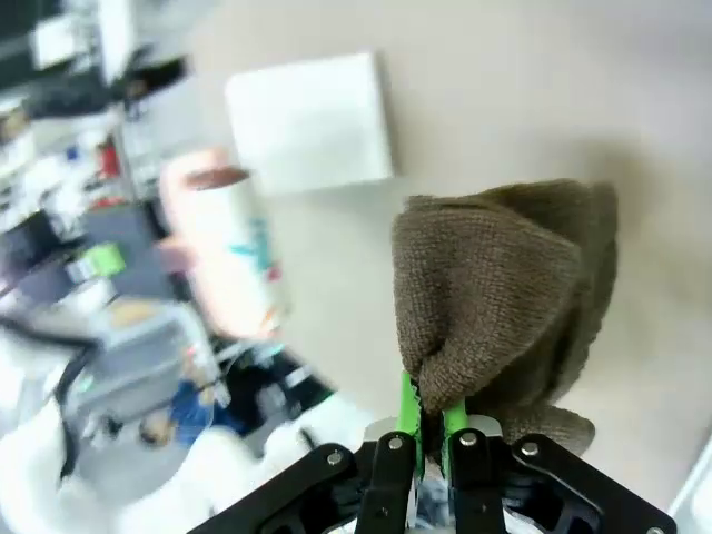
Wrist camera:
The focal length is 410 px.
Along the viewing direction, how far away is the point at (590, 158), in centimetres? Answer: 19.6 centimeters from the camera.
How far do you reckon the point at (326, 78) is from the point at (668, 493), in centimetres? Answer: Around 41.7 centimeters, point to point.
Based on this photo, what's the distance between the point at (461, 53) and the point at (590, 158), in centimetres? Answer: Just about 11.0 centimeters.
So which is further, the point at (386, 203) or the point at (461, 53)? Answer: The point at (386, 203).
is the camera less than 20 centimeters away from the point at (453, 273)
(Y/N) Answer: Y.
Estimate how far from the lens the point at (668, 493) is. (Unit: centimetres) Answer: Roughly 19.9 centimeters.
